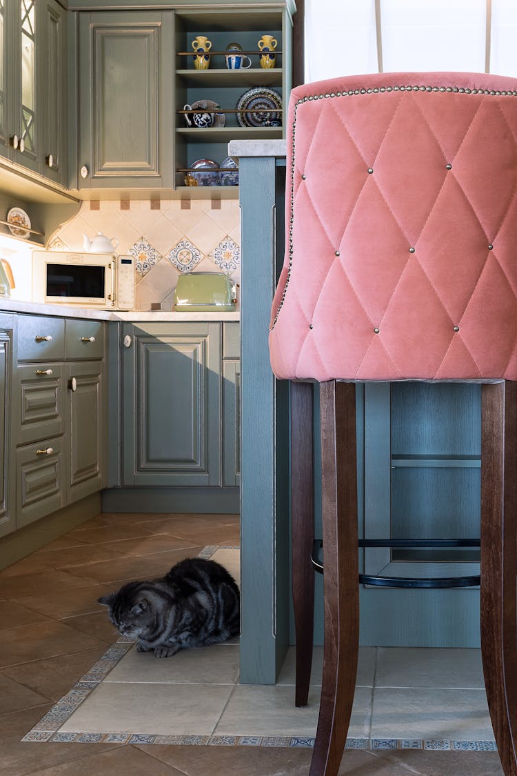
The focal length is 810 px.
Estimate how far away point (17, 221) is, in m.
4.14
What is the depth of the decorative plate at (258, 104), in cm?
414.5
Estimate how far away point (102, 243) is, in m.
4.18
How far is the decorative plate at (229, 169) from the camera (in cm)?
416.0
